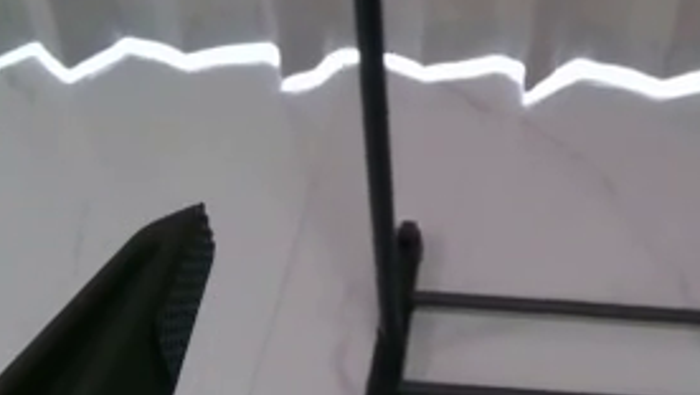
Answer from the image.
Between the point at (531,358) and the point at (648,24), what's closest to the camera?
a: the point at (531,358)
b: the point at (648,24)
a

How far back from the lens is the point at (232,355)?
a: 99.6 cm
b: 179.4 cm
a

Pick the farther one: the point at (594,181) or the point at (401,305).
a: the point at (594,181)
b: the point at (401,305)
a

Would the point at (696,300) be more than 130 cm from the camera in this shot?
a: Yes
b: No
b

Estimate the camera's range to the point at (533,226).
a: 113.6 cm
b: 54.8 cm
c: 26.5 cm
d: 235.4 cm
a

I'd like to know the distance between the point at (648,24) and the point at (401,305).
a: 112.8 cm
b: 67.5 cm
b

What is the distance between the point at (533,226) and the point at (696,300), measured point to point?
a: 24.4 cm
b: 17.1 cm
a

